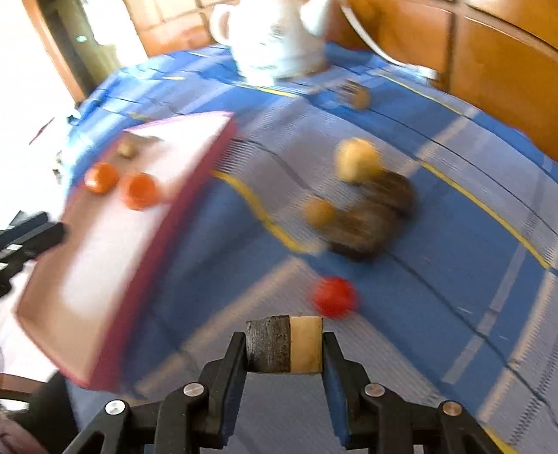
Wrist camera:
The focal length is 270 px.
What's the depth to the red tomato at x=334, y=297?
Roughly 14.9cm.

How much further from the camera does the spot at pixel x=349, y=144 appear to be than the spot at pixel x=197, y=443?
Roughly 17.4cm.

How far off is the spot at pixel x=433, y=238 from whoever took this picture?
Roughly 18.4cm.

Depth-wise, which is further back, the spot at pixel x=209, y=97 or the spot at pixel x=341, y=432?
The spot at pixel x=209, y=97.

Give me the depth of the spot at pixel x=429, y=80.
Roughly 34.2cm.

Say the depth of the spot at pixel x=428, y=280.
Roughly 16.5cm.

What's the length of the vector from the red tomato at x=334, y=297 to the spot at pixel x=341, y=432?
Roughly 9.4cm.

